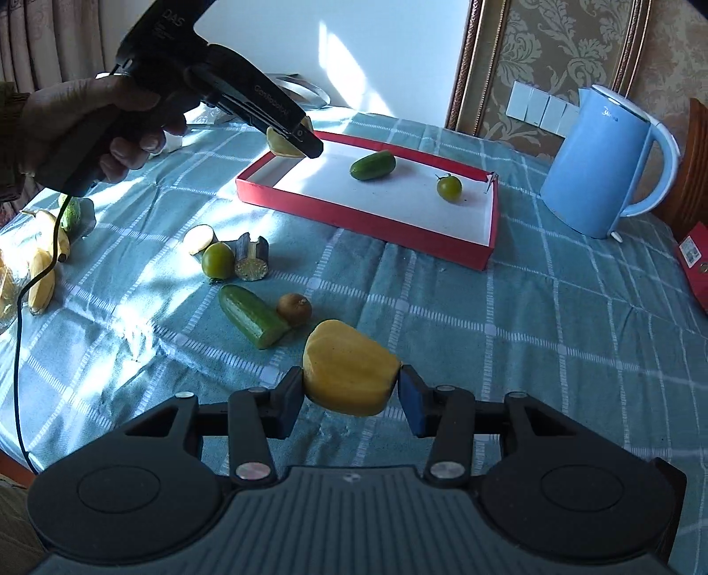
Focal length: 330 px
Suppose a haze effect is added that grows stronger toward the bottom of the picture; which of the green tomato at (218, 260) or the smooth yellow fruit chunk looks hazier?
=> the smooth yellow fruit chunk
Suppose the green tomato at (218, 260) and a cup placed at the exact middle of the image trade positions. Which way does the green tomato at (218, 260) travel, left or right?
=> right
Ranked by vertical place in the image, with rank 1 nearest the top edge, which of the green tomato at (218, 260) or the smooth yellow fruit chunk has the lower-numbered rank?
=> the green tomato
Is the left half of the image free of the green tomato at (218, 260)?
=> no
